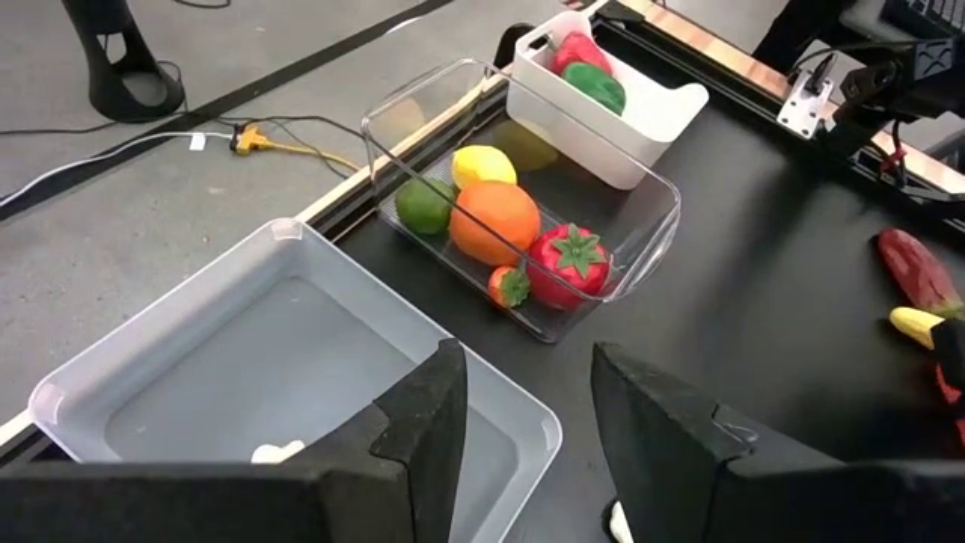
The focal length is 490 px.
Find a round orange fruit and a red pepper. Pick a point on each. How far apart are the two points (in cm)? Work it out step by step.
Round orange fruit: pixel (498, 202), depth ≈ 40.0 cm
Red pepper: pixel (578, 50), depth ≈ 55.5 cm
Offset in the image plane ≈ 21.9 cm
Depth offset = 55.5 - 40.0 = 15.5 cm
Straight-line distance = √(offset in the image plane² + depth offset²) = √(21.9² + 15.5²) = 26.8 cm
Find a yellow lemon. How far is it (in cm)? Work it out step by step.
Location: (480, 163)
Edges: (452, 168), (512, 163)
Apparent span = √((512 - 452)² + (168 - 163)²) = 60 px
Physical span ≈ 5.7 cm
Depth = focal length · physical span / apparent span = 490 · 5.7 / 60 = 46.5 cm
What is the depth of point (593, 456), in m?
0.38
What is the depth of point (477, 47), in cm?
214.1
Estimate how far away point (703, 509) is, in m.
0.06
